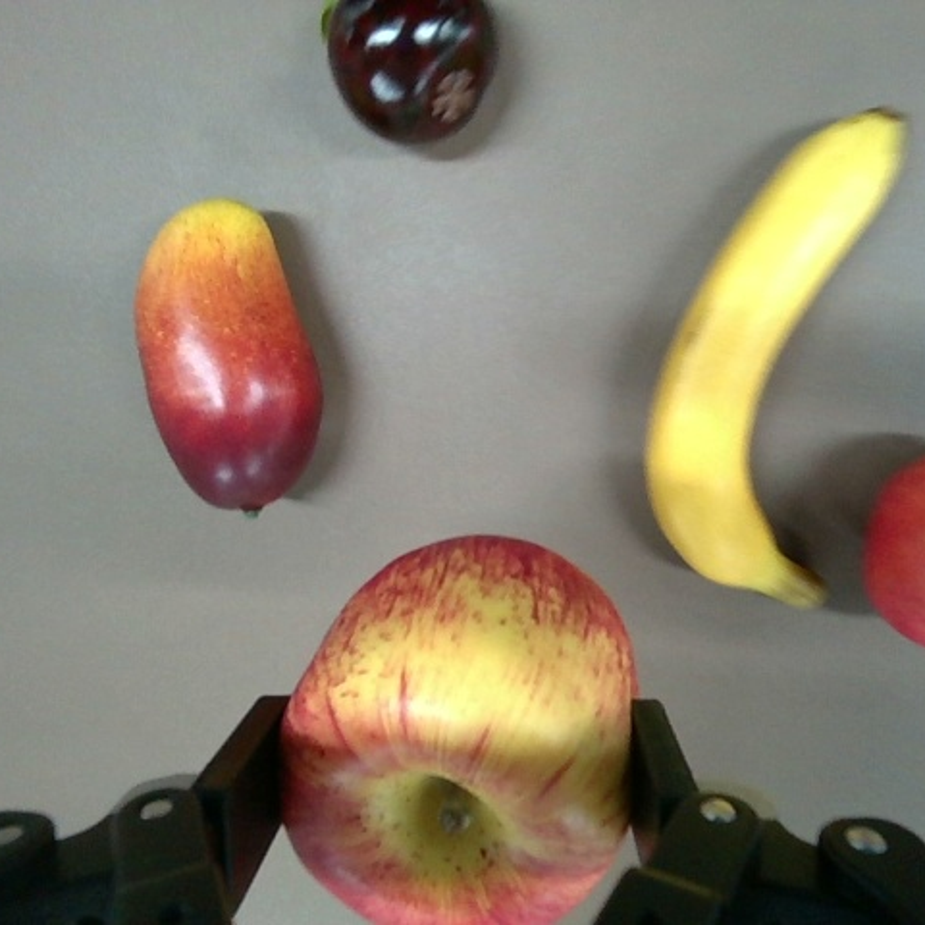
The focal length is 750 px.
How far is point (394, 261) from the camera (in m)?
0.313
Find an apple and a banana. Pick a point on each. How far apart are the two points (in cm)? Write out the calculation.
Apple: pixel (457, 723), depth ≈ 12.4 cm
Banana: pixel (831, 184), depth ≈ 25.6 cm
Difference in the image plane ≈ 18.5 cm
Depth difference = 25.6 − 12.4 = 13.2 cm
Total distance = √(difference in the image plane² + depth difference²) = √(18.5² + 13.2²) = 22.7 cm
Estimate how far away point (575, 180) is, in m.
0.298
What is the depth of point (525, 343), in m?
0.315
